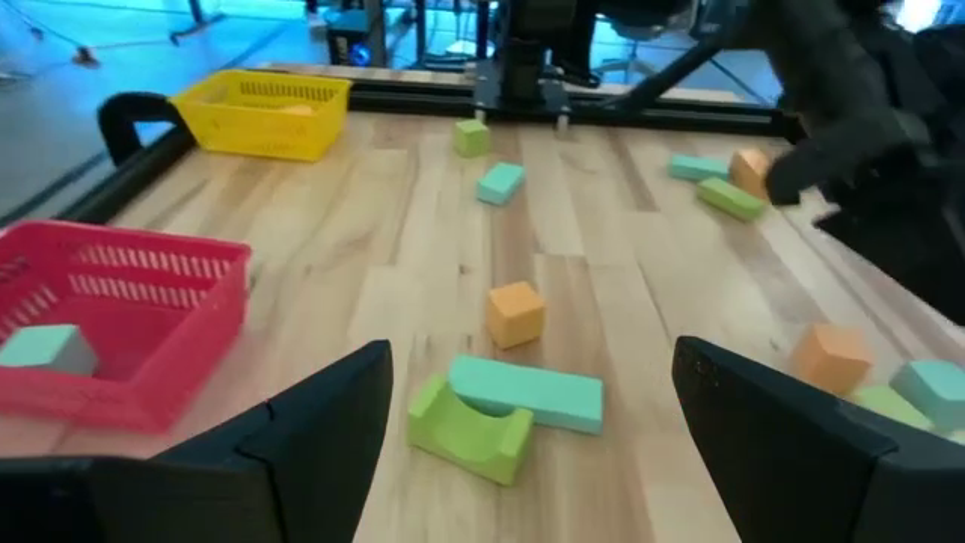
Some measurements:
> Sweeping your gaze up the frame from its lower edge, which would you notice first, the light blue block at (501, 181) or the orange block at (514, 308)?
the orange block
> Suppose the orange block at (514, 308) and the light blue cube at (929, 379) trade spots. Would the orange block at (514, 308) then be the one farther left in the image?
no
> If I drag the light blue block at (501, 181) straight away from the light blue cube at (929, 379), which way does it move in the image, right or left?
left
